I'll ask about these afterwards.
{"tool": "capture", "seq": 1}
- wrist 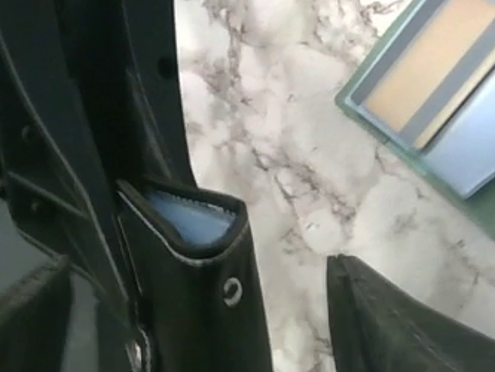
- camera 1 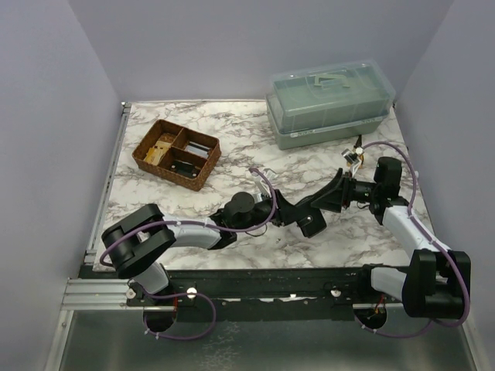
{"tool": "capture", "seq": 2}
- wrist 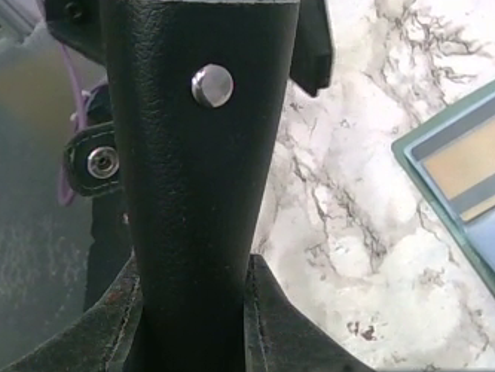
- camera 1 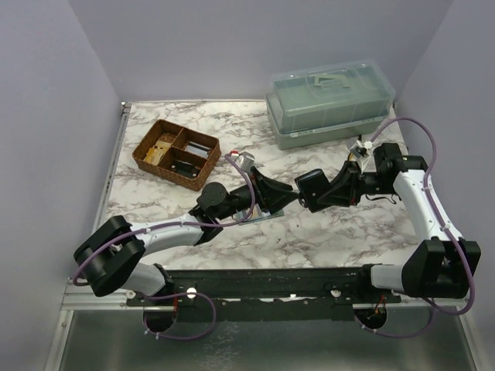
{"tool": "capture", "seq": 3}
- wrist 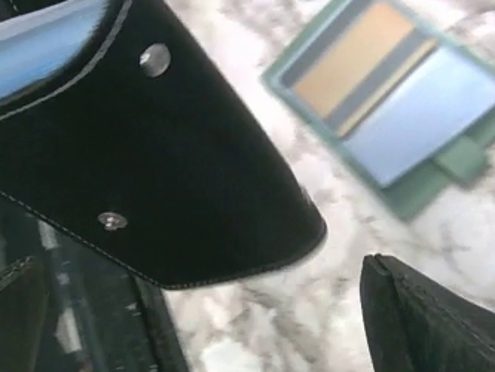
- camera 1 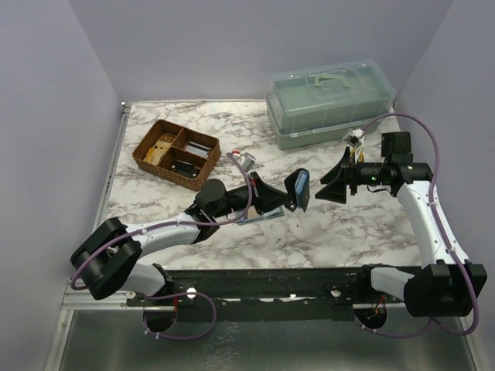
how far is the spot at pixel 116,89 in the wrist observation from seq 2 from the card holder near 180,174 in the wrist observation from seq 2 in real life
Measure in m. 0.016 meters
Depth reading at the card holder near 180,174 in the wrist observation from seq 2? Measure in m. 0.089 meters
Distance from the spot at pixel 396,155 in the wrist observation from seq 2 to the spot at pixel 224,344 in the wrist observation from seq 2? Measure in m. 0.365 meters
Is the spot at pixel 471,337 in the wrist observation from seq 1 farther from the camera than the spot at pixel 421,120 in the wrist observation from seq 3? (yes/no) no
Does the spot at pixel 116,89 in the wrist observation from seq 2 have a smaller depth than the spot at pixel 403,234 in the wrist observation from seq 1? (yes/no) yes
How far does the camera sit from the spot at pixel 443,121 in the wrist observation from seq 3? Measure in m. 0.352 meters
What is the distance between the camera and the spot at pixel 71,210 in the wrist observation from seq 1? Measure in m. 0.189 meters
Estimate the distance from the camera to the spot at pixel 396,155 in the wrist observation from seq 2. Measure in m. 0.434 meters
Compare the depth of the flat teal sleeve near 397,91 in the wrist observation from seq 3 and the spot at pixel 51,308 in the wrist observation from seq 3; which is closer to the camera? the flat teal sleeve near 397,91 in the wrist observation from seq 3
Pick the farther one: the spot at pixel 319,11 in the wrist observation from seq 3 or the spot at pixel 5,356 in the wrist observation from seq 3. the spot at pixel 319,11 in the wrist observation from seq 3
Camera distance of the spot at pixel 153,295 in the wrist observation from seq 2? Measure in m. 0.099 meters
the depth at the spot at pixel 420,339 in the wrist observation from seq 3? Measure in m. 0.111 meters
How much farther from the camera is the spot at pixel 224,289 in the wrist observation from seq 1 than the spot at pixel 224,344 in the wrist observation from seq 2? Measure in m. 0.055 meters
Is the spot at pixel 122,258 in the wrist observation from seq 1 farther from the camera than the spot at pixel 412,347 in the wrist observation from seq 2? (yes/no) no
